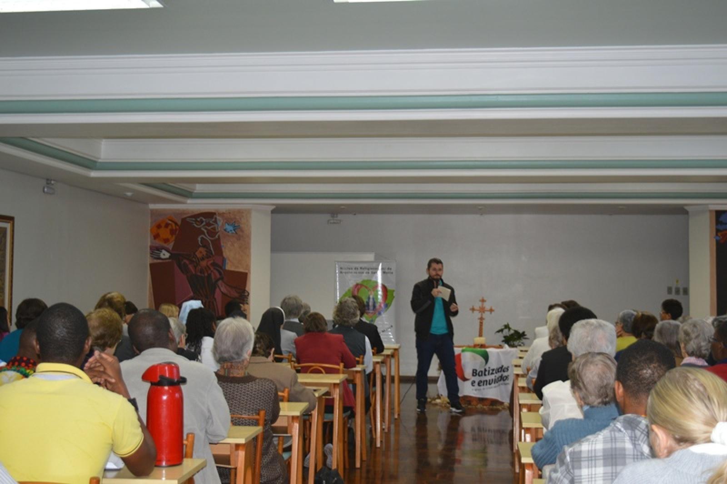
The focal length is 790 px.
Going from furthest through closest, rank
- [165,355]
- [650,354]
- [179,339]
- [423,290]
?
[423,290], [179,339], [165,355], [650,354]

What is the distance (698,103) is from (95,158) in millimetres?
5476

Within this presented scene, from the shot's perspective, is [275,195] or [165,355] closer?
[165,355]

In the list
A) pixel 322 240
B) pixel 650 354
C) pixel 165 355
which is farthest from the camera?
pixel 322 240

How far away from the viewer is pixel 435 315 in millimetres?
8969

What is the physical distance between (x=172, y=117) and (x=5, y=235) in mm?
3237

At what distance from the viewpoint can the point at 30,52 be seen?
4.96 meters

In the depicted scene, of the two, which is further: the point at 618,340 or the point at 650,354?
the point at 618,340

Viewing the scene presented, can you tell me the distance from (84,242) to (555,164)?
5278mm

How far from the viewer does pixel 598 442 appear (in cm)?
255

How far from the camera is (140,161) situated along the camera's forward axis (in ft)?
25.2

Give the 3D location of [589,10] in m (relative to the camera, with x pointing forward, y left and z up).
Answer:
(4.09, -1.17, 1.19)

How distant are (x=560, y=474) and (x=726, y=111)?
314 cm

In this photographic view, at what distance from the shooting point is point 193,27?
4441mm

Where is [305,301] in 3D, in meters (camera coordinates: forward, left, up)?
(11.76, 0.87, -0.88)

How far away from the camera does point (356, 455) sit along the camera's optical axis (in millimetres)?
6227

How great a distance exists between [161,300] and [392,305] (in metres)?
3.39

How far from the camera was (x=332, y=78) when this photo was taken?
16.2ft

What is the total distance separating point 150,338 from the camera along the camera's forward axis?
3.56 metres

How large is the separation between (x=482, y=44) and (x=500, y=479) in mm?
3209

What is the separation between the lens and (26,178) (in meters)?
7.86

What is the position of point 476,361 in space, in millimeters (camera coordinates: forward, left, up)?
(9281, -1322, -1397)

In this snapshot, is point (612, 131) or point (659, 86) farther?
point (612, 131)
